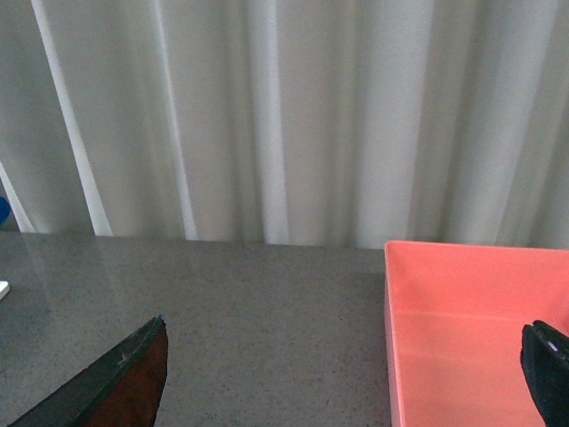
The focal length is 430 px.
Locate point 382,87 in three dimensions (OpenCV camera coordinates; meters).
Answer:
(0.134, -0.172, 0.587)

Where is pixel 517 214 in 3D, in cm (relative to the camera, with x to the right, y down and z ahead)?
(36.2, 0.1, 64.7)

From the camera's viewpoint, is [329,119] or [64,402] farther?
[329,119]

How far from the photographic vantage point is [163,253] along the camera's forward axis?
705 millimetres

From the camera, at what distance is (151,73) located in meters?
0.647

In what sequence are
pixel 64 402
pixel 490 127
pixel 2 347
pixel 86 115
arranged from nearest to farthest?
pixel 64 402 → pixel 2 347 → pixel 490 127 → pixel 86 115

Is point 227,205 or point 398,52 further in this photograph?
point 227,205

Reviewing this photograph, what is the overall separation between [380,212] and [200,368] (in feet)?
1.187

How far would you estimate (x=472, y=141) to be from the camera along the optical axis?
0.621 meters

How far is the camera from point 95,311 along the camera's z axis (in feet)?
1.893

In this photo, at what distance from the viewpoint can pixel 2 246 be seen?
0.744 m

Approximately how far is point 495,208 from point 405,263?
0.207m

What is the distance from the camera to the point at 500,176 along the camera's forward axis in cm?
60.4

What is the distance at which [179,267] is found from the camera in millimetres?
667

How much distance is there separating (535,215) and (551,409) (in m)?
0.682

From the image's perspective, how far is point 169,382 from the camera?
461mm

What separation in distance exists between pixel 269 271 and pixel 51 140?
1.389 ft

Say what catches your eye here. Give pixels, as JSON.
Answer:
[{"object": "bin", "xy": [494, 349]}]
